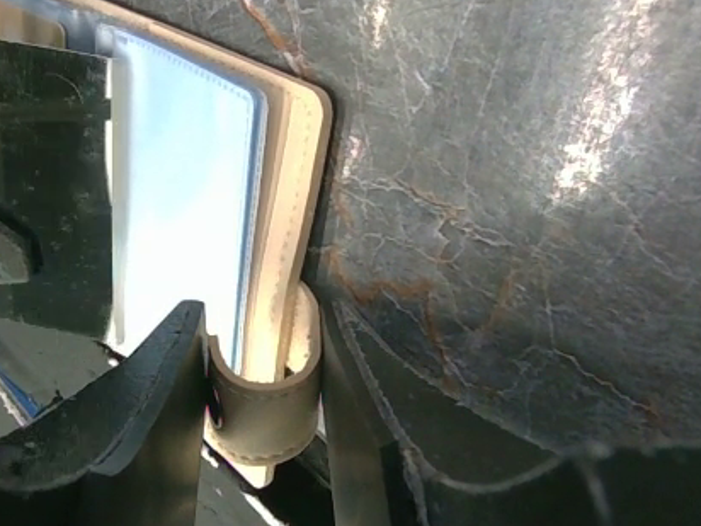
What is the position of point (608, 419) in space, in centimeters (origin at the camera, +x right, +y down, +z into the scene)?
(4.0, 2.4, 12.0)

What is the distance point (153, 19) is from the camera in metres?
0.171

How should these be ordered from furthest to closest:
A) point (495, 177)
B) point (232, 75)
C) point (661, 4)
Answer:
point (232, 75)
point (495, 177)
point (661, 4)

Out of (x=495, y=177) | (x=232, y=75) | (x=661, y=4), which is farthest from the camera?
(x=232, y=75)

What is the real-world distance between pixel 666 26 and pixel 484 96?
2.9cm

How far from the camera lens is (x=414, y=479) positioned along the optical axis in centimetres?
6.4

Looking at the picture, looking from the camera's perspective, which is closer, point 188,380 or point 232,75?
point 188,380

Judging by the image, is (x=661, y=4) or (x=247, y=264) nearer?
(x=661, y=4)

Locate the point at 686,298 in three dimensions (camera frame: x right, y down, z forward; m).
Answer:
(0.046, 0.005, 0.107)

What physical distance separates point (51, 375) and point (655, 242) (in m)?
0.223

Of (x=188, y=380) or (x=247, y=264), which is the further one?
(x=247, y=264)

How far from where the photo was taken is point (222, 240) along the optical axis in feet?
0.536

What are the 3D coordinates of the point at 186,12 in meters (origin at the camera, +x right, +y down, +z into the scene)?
(-0.038, -0.057, 0.163)

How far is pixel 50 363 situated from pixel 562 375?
0.662 feet

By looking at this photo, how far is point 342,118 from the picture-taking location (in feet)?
0.459

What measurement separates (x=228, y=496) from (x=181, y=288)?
0.062 meters

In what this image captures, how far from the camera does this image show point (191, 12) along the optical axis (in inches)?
6.35

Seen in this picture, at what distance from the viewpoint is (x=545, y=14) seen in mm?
109

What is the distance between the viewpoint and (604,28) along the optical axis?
10.4 cm

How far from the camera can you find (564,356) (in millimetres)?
122

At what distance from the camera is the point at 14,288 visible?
0.208 m

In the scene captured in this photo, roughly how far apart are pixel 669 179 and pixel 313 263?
0.240 ft

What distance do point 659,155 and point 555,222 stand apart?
0.73 inches
